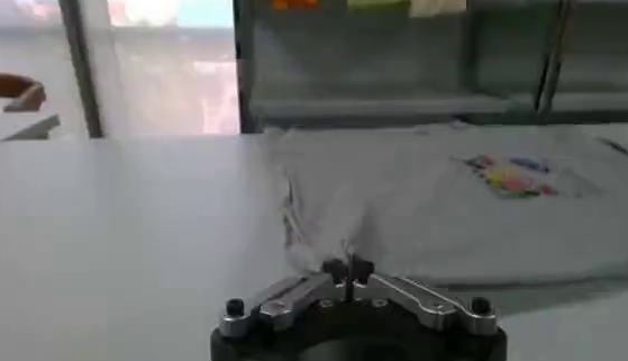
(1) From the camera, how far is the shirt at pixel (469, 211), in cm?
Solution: 38.4 cm.
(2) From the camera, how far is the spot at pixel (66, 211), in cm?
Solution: 37.7 cm.
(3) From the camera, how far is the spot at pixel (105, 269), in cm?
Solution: 29.7 cm.
